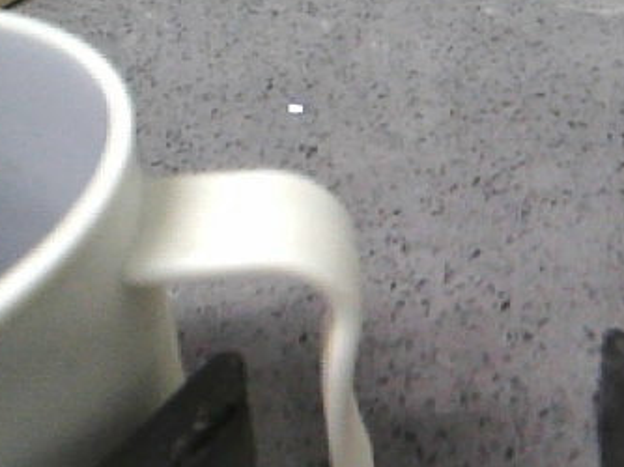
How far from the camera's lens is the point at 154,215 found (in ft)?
0.371

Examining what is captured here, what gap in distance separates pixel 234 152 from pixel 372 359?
0.090m

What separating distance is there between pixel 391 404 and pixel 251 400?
2.9 cm

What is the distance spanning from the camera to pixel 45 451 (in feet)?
0.338

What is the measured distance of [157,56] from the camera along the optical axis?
31.3 cm

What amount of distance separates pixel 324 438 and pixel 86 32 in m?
0.199

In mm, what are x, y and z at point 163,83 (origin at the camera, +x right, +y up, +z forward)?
(-47, 48, 300)

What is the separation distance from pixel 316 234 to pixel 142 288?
0.021 meters

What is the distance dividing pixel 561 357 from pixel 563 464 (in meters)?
0.027

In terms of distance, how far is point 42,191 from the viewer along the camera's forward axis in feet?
0.466

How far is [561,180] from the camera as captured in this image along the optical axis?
240 mm

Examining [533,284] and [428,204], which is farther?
[428,204]

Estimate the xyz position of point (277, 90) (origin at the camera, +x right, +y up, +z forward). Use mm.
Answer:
(-11, 45, 290)

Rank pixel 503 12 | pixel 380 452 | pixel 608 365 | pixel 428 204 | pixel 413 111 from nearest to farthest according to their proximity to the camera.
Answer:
pixel 608 365, pixel 380 452, pixel 428 204, pixel 413 111, pixel 503 12

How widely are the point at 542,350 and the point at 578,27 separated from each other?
0.492 ft

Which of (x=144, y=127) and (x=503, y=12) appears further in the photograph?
(x=503, y=12)

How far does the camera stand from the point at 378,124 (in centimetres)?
26.9

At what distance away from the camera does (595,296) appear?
206 millimetres

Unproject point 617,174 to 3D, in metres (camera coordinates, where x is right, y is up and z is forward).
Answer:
(0.082, 0.016, 0.239)

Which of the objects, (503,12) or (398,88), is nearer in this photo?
(398,88)

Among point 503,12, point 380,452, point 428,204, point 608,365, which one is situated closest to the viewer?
point 608,365

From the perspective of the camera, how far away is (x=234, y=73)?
0.300 m

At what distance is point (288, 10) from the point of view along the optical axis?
33.2cm
